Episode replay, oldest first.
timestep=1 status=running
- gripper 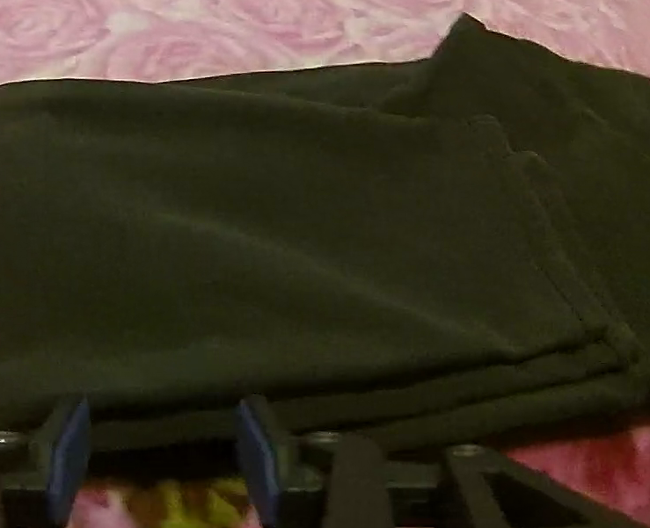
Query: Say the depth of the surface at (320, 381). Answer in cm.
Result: 21.4
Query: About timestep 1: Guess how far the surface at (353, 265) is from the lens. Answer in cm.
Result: 25.8
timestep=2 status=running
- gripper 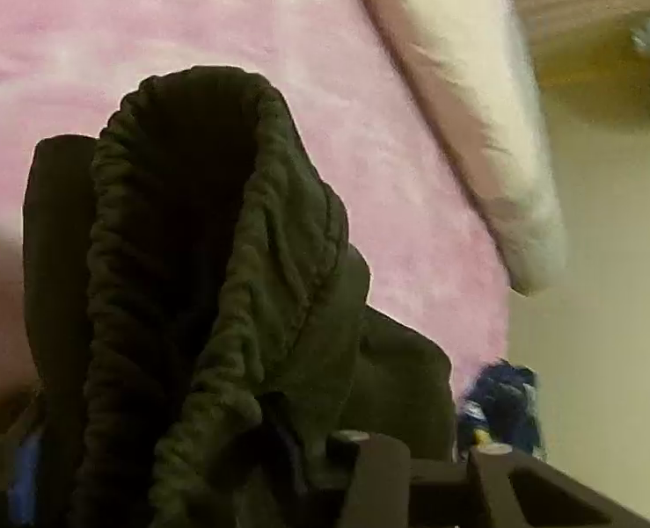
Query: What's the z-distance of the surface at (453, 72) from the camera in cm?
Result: 79.2
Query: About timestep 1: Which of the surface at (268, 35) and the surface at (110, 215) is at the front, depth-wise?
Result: surface at (110, 215)
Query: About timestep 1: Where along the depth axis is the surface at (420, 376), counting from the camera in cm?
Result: 23.3
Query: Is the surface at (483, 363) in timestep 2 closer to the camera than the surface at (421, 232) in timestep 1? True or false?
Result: false
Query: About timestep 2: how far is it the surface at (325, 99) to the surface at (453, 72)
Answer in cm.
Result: 31.0
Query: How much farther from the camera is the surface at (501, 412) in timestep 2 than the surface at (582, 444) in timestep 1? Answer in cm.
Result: 51.7
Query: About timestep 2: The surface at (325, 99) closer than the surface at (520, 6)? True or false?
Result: true
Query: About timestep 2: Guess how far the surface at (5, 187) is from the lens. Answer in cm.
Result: 22.5
